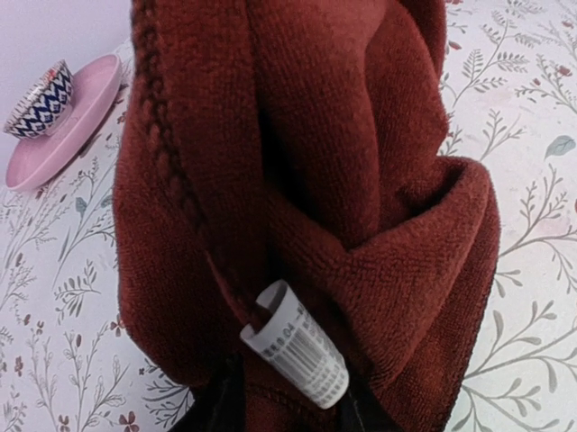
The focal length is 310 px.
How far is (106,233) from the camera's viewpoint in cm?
18.1

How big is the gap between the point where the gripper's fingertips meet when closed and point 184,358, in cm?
3.6

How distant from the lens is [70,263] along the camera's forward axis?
0.595 feet

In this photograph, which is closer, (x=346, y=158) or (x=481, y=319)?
(x=346, y=158)

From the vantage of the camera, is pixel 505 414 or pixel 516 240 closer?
pixel 505 414

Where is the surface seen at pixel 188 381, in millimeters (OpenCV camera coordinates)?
(-37, 65, 102)

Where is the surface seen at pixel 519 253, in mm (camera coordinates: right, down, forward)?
(95, 17, 99)

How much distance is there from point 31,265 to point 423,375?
0.953 feet

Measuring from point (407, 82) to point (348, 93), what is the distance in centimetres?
4.6

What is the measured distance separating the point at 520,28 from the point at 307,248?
0.243m

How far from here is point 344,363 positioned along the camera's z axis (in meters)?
0.078

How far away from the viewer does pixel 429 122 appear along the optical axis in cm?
10.0

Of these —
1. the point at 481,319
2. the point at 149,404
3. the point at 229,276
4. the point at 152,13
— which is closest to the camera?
the point at 152,13

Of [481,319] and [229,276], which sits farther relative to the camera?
[481,319]

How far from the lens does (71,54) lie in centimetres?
35.6

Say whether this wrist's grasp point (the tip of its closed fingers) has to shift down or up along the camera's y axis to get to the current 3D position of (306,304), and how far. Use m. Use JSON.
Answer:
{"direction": "up", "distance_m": 0.030}

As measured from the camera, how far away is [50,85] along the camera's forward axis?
246 millimetres

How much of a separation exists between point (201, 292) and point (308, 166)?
49 mm

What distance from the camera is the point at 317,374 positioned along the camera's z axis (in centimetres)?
6.3

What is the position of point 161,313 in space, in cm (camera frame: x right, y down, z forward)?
(-3.8, 3.2, 8.7)

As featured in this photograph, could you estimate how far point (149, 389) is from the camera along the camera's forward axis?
121 millimetres

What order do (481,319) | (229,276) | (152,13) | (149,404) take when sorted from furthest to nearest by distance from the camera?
(149,404), (481,319), (229,276), (152,13)

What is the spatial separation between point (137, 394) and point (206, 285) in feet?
0.303

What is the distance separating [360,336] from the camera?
0.071m

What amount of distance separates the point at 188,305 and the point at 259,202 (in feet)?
0.145

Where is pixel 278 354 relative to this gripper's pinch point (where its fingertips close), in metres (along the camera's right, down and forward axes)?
(-0.002, -0.023, -0.035)

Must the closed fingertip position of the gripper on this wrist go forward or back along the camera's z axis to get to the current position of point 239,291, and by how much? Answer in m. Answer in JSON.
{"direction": "back", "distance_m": 0.026}
